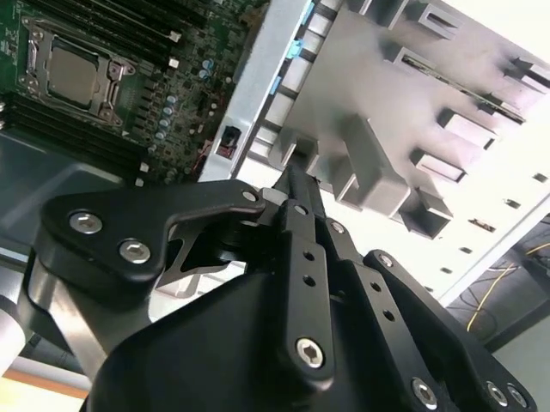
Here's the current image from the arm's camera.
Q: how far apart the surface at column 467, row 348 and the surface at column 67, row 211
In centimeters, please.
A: 10.6
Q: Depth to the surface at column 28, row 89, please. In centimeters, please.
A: 32.8
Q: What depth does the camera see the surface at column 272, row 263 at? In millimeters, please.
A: 100
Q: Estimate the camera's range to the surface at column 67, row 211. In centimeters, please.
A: 7.5
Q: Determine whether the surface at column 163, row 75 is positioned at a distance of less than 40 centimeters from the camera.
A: Yep
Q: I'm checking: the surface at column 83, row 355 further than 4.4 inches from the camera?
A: Nope
